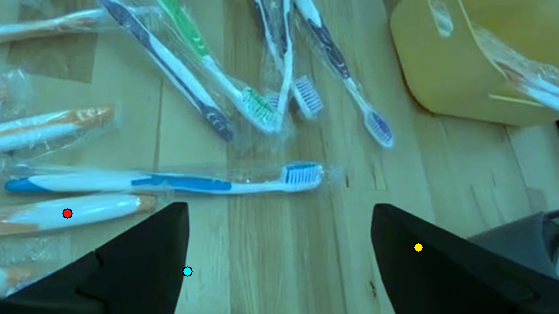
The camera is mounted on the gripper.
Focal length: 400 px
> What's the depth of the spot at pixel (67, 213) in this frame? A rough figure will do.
188 millimetres
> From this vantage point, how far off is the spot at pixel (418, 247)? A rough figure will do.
86 millimetres
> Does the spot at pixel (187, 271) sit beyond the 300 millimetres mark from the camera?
no
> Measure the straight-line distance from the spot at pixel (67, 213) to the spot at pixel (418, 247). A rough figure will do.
169 millimetres
